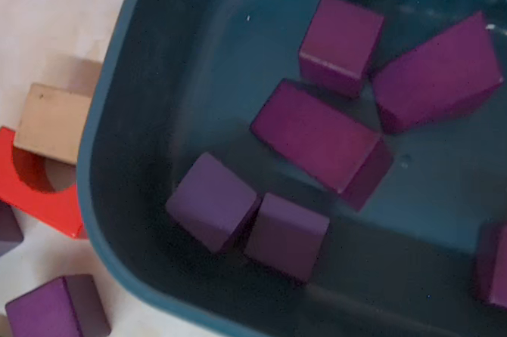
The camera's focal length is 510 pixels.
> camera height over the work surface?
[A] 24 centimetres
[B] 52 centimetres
[A]
